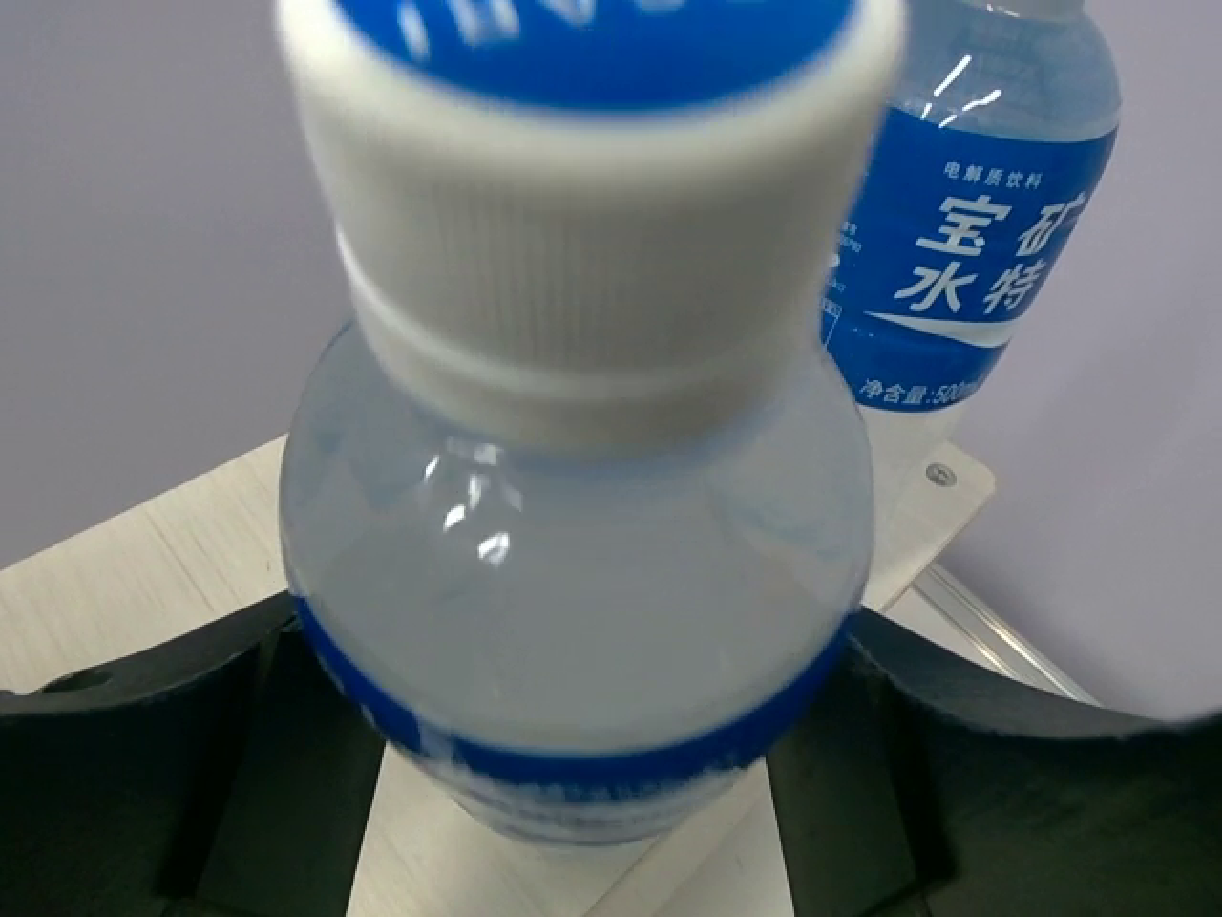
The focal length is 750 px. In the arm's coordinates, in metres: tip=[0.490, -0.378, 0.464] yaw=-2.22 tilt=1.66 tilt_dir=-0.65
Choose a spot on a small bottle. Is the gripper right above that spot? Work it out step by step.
Small bottle: pixel (999, 132)
Where the gripper would land: (556, 752)
Offset right in the picture ~ 0.073 m
Offset up in the picture ~ 0.051 m
Picture right, in the arm's axes = (cos(yaw), sin(yaw)) = (cos(-2.22), sin(-2.22)) = (-0.605, -0.797)
Picture up, in the arm's axes = (-sin(yaw), cos(yaw)) = (0.797, -0.605)
Move = offset right * picture right + offset up * picture up = 0.073 * (-0.605, -0.797) + 0.051 * (0.797, -0.605) = (-0.004, -0.089) m
New position = tip + move = (0.490, -0.378) + (-0.004, -0.089) = (0.486, -0.467) m
Length of the move = sqrt((-0.004)**2 + (-0.089)**2) = 0.089 m
Lined up (within 0.02 m)? 0.089 >= 0.02, so no
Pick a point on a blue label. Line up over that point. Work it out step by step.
Blue label: pixel (961, 224)
Where the gripper would land: (556, 752)
Offset right in the picture ~ 0.071 m
Offset up in the picture ~ 0.047 m
Picture right, in the arm's axes = (cos(yaw), sin(yaw)) = (cos(-2.22), sin(-2.22)) = (-0.605, -0.797)
Picture up, in the arm's axes = (-sin(yaw), cos(yaw)) = (0.797, -0.605)
Move = offset right * picture right + offset up * picture up = 0.071 * (-0.605, -0.797) + 0.047 * (0.797, -0.605) = (-0.005, -0.085) m
New position = tip + move = (0.490, -0.378) + (-0.005, -0.085) = (0.485, -0.463) m
Length of the move = sqrt((-0.005)**2 + (-0.085)**2) = 0.085 m
Lined up before the move (within 0.02 m)? 0.085 >= 0.02, so no
